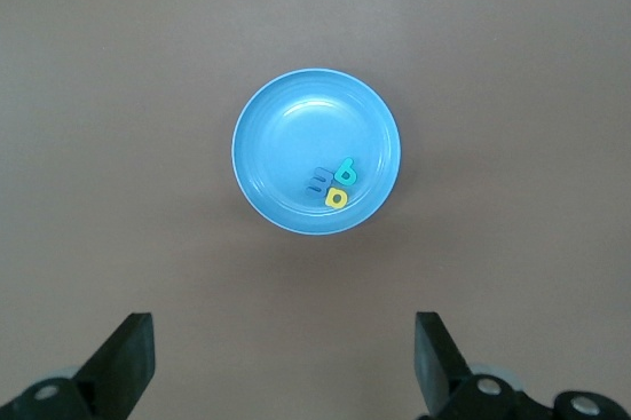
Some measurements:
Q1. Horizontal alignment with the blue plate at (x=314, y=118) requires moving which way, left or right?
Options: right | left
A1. right

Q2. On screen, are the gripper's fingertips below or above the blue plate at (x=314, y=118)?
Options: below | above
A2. below

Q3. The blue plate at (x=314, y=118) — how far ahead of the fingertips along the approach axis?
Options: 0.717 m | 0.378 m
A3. 0.378 m

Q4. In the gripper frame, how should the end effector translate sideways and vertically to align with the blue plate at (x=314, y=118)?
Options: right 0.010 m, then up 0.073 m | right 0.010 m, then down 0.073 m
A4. right 0.010 m, then up 0.073 m

